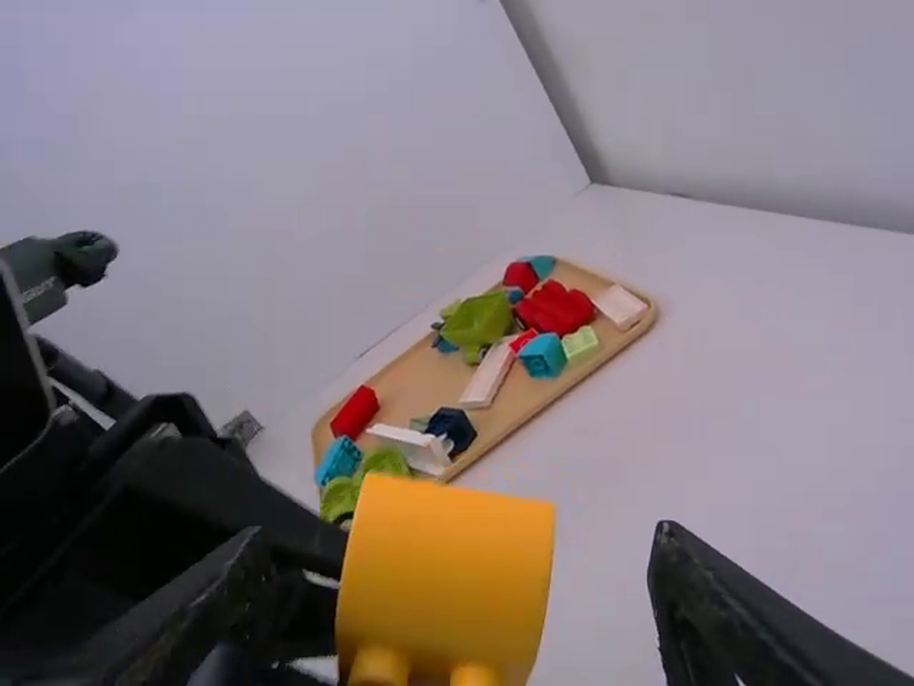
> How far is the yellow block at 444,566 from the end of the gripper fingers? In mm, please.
11
